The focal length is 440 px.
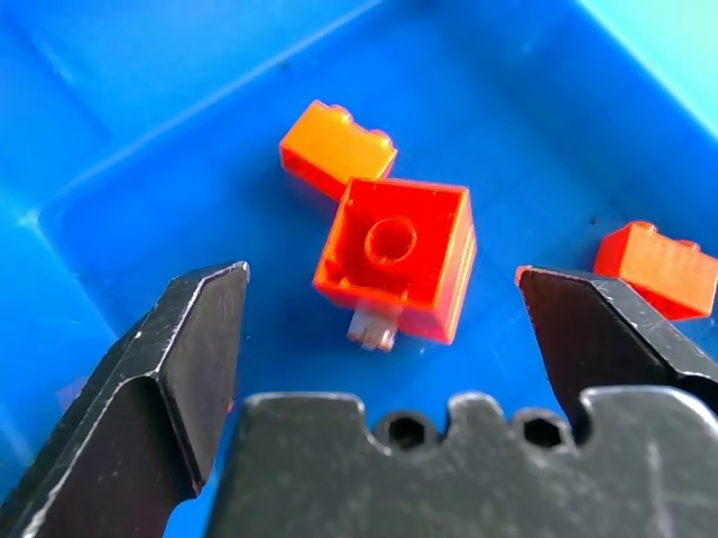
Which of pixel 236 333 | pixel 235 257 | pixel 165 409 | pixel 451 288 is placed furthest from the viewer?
pixel 235 257

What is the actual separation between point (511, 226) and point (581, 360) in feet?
0.268

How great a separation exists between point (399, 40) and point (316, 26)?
33mm

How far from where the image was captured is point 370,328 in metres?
0.119

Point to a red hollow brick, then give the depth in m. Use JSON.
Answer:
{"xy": [398, 254], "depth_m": 0.123}

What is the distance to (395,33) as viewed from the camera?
173mm

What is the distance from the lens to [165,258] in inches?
5.79

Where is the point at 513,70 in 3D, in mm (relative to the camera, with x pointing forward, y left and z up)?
(169, -61, 76)

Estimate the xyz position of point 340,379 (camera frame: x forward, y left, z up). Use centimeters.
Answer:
(13.8, 0.4, -3.5)

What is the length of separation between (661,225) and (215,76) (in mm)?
171

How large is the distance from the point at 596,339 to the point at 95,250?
14.7 centimetres

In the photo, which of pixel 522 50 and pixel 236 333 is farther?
pixel 522 50

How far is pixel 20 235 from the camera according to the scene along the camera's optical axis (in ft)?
0.473

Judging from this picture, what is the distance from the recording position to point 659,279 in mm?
134

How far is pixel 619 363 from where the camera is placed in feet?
0.226

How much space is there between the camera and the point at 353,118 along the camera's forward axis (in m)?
0.163

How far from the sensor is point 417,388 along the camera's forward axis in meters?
0.139

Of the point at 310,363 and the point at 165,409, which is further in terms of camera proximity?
the point at 310,363

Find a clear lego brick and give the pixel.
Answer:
[374, 327]
